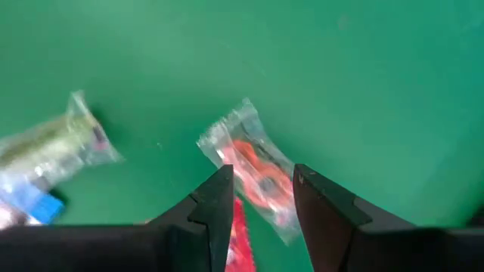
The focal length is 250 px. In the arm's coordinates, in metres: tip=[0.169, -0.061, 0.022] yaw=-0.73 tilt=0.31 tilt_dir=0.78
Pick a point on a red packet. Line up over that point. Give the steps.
Red packet: at (239, 254)
Where the gripper would land: (259, 165)
Offset right in the image ≈ -0.011 m
Offset up in the image ≈ -0.050 m
Image right, in the arm's axes = (cos(yaw), sin(yaw)) = (cos(-0.73), sin(-0.73)) = (0.745, -0.667)
Image up, in the arm's axes = (-sin(yaw), cos(yaw)) = (0.667, 0.745)
Move = offset right × image right + offset up × image up = -0.011 × (0.745, -0.667) + (-0.050) × (0.667, 0.745) = (-0.042, -0.030) m
Goal = tip + move = (0.169, -0.061) + (-0.042, -0.030) = (0.127, -0.091) m
Length of the move = √((-0.042)² + (-0.030)²) = 0.052 m
Lined up already (within 0.02 m)? 0.052 ≥ 0.02, so no
